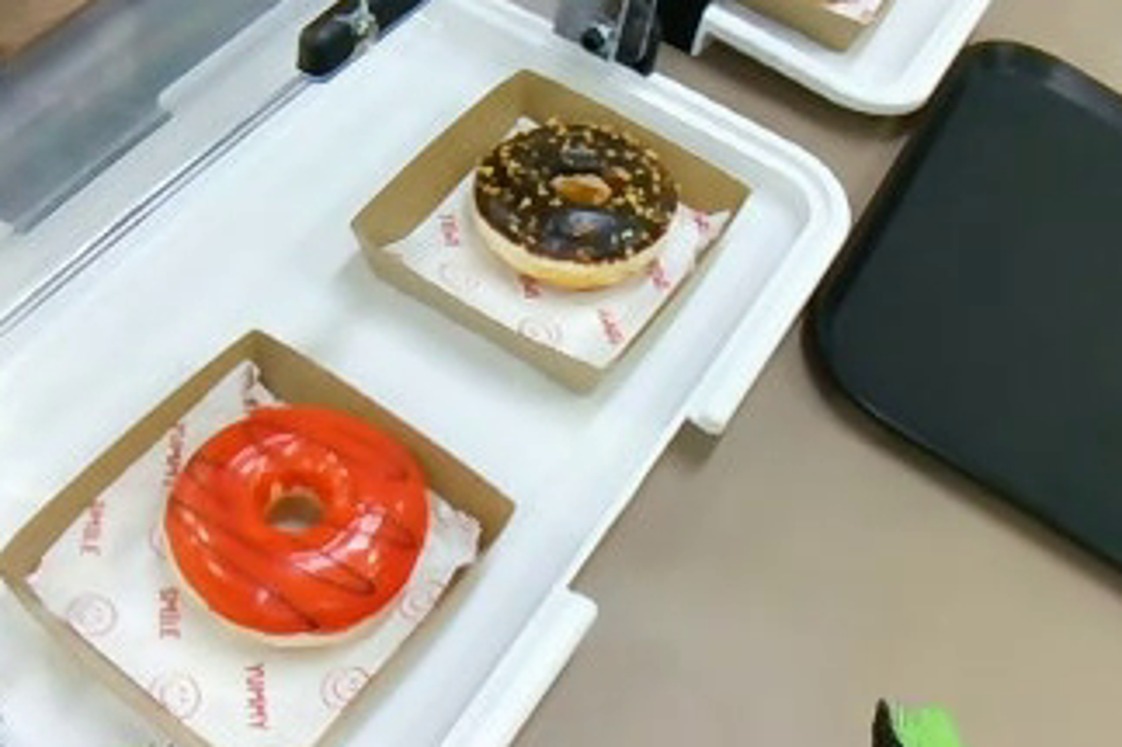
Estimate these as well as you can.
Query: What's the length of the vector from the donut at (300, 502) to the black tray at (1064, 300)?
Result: around 41.4 cm
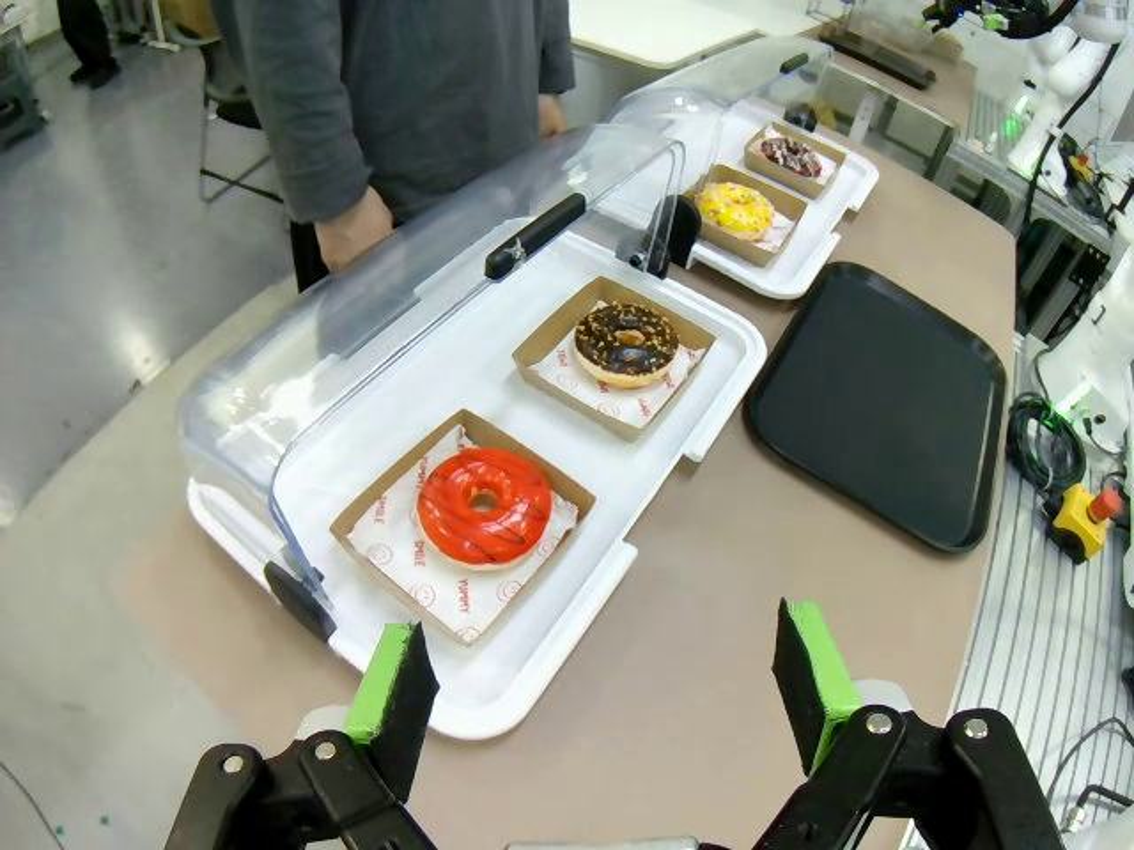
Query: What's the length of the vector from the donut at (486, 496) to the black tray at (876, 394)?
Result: around 41.4 cm
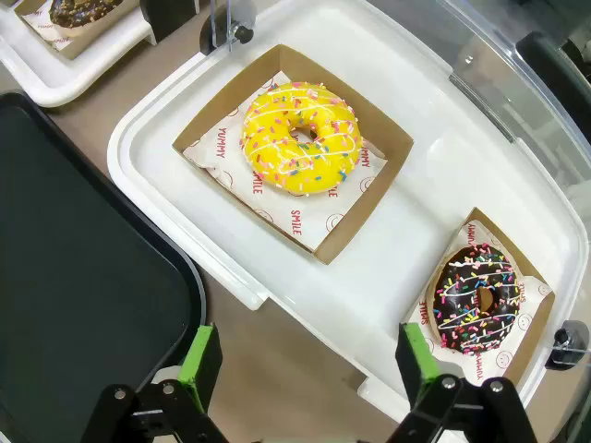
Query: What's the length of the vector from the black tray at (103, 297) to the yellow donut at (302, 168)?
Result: around 18.5 cm
